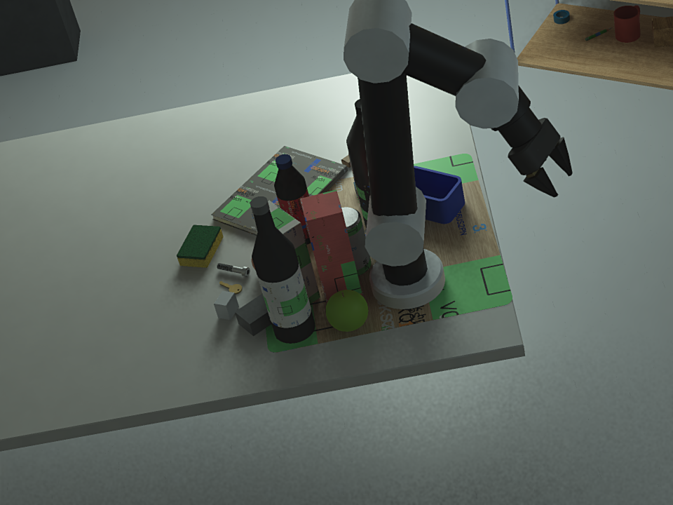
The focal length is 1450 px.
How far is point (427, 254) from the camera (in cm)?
266.7
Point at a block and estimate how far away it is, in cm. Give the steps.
Position in the image: (226, 305)
Edge pixels: (218, 317), (234, 292)
Apparent size = √((234 - 218)² + (317 - 292)²) = 30 px
True size ≈ 5.4 cm
Distance = focal length × true size / apparent size = 1450 × 5.4 / 30 = 261.0 cm
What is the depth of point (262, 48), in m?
4.548
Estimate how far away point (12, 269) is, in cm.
291.7
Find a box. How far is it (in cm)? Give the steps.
Position in the image: (330, 243)
Edge pixels: (318, 194), (342, 290)
Apparent size = √((342 - 318)² + (290 - 194)²) = 99 px
True size ≈ 18.6 cm
Distance = focal length × true size / apparent size = 1450 × 18.6 / 99 = 272.4 cm
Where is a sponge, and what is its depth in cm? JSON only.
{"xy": [200, 246], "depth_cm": 281.7}
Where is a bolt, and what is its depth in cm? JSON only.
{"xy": [235, 269], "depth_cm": 276.9}
